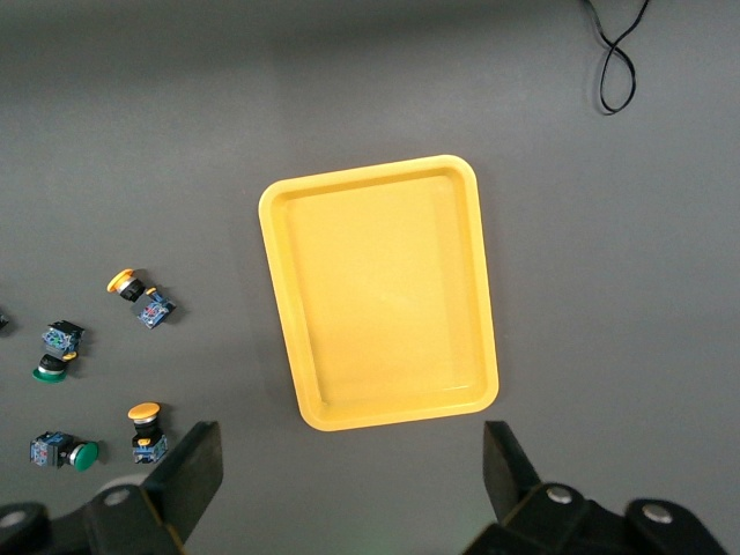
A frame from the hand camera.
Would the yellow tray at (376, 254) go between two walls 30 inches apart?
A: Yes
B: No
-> A
